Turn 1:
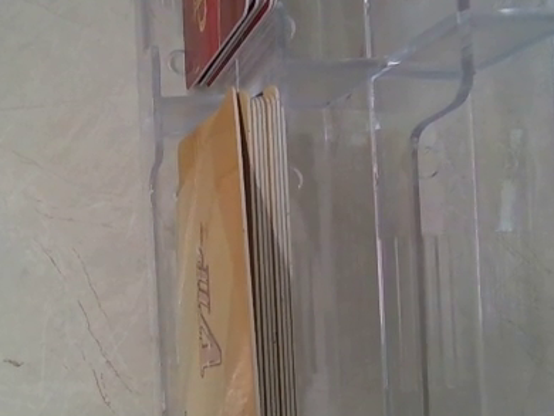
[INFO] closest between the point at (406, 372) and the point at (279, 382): The point at (279, 382)
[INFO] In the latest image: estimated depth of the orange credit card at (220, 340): 0.103 m
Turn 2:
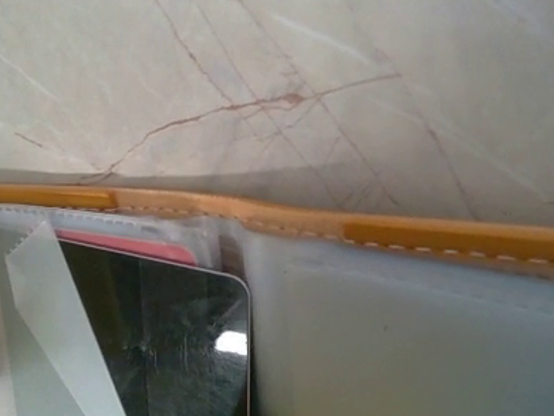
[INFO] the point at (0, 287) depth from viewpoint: 0.109 m
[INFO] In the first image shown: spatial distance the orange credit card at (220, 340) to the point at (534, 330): 0.109 m
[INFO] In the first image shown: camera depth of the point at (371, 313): 0.160 m
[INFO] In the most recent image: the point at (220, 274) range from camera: 0.083 m
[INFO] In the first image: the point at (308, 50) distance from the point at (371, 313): 0.077 m
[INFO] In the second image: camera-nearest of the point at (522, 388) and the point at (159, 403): The point at (522, 388)
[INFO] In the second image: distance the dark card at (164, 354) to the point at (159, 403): 0.011 m
